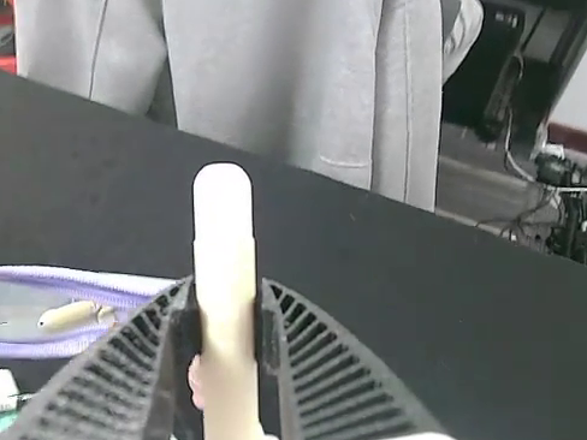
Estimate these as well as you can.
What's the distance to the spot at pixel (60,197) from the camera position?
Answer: 50.9 centimeters
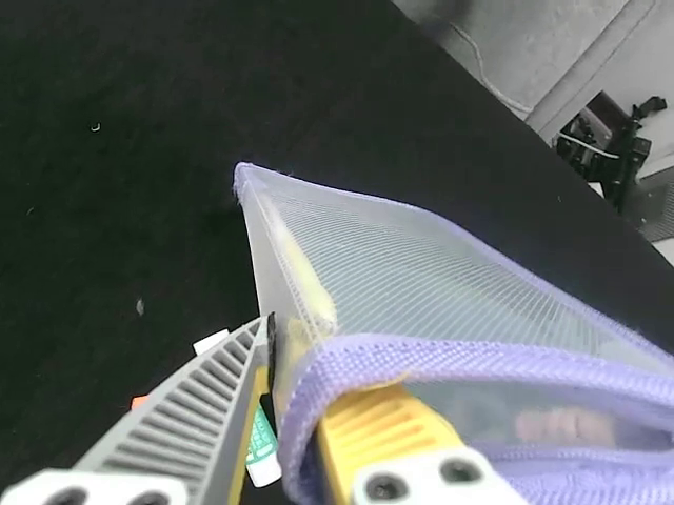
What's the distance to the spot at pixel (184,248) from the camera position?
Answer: 29.0 centimeters
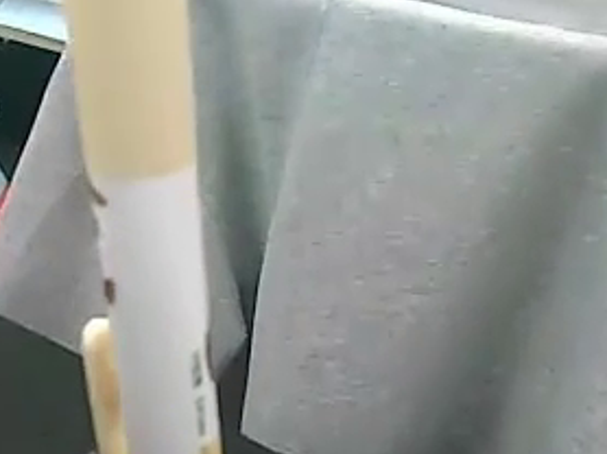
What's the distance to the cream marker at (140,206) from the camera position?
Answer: 10.7 centimeters
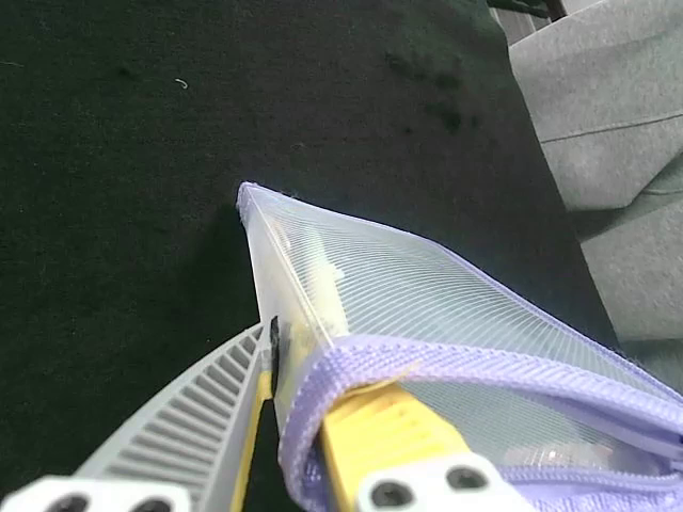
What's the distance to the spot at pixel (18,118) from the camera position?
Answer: 24.9 centimeters
